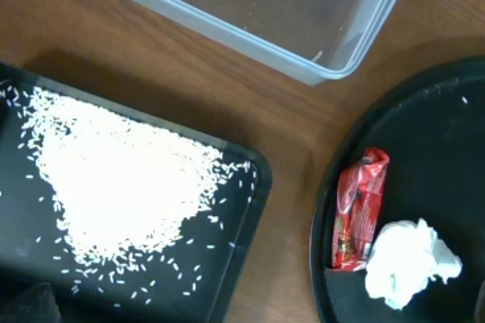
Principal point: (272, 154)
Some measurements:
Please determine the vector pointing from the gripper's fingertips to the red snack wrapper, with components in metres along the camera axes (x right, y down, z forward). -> (0.082, -0.012, 0.286)
